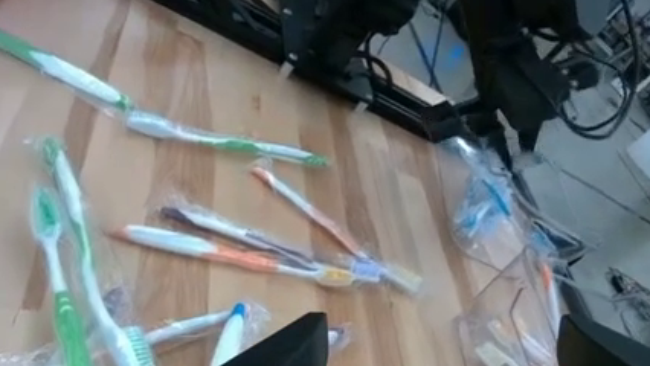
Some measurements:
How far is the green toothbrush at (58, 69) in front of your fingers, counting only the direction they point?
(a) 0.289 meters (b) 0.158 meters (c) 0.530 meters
a
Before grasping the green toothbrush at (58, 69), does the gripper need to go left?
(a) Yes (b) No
a
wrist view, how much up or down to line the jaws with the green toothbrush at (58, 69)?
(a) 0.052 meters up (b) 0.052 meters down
a
